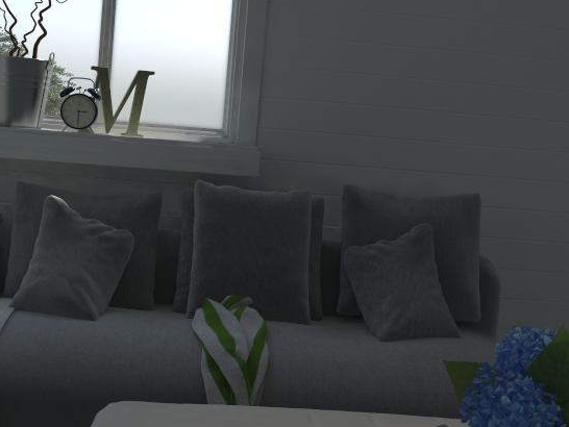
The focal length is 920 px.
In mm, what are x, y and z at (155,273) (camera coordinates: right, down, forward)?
(-553, 257, 3957)

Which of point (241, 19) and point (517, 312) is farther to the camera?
point (517, 312)

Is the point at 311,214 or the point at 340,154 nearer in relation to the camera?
the point at 311,214

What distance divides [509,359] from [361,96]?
3209mm

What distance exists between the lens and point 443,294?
13.0 feet

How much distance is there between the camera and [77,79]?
14.2 feet

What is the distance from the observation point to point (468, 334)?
3902 mm

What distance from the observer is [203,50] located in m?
4.39

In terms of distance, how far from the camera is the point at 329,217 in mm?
4468

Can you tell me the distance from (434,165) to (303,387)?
1.70 metres

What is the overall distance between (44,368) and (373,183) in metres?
1.98

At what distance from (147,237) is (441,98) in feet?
5.23

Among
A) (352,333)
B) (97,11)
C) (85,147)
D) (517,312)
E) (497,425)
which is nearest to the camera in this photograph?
(497,425)

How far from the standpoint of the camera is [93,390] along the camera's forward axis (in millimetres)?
3047

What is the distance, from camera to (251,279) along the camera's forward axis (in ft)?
12.3

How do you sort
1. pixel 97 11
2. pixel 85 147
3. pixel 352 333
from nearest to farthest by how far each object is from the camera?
1. pixel 352 333
2. pixel 85 147
3. pixel 97 11

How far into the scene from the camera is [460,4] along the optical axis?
4436 mm

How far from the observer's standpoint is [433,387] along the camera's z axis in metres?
3.25

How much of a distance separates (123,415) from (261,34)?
275 centimetres

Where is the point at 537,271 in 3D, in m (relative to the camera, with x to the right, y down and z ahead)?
(1.24, 0.28, 4.62)

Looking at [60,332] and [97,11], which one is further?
[97,11]

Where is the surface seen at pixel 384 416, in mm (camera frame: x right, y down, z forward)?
(218, 445, 2060)

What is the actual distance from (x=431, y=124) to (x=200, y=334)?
1.76 meters
